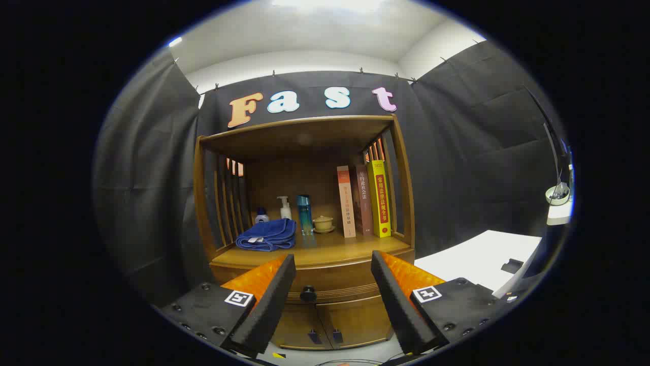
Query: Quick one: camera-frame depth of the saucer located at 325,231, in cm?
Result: 65.7 centimetres
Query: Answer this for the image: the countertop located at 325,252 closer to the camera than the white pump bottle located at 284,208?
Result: yep
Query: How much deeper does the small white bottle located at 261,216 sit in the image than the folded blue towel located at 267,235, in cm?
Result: 19.1 centimetres
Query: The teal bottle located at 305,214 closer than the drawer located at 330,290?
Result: nope
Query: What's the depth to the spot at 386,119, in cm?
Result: 40.6 centimetres
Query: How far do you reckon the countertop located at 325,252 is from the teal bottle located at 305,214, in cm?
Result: 27.9 centimetres
